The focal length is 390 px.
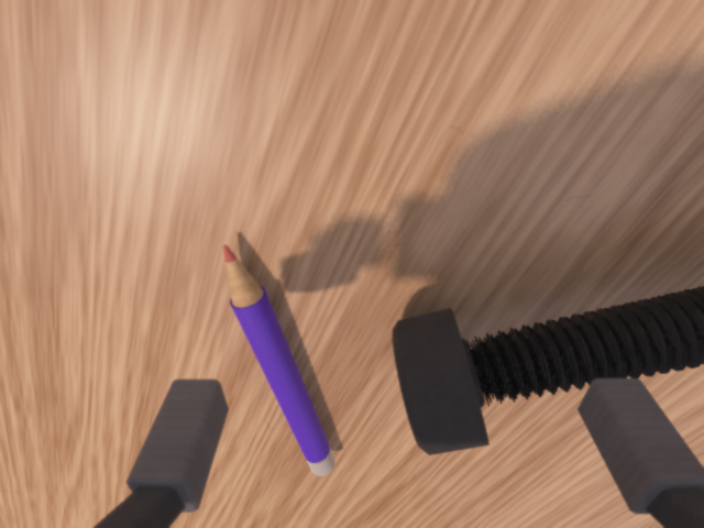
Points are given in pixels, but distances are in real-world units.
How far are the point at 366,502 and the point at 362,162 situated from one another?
17.1 centimetres

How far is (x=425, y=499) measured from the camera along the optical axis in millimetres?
192

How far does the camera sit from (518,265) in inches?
4.51

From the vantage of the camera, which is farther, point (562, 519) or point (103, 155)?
point (562, 519)

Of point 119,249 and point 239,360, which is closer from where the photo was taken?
point 119,249

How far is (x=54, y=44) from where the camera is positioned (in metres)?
0.083

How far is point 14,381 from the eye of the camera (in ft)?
0.472

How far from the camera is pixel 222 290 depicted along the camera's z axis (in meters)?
0.120

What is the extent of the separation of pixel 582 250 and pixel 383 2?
0.272ft

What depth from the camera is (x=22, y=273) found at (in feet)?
0.383

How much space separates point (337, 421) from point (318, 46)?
0.131 metres

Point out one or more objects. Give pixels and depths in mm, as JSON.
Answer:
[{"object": "bolt", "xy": [535, 361], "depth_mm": 103}, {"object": "pen", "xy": [277, 363], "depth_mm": 123}]

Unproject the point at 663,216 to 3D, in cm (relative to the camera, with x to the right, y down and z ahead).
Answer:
(8.4, -1.3, 10.6)

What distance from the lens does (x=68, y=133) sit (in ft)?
0.308

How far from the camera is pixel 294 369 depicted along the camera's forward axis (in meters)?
0.130

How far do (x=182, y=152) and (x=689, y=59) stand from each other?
0.116 metres

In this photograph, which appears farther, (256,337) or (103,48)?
(256,337)

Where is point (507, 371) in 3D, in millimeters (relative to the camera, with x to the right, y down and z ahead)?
(41, 28, 103)
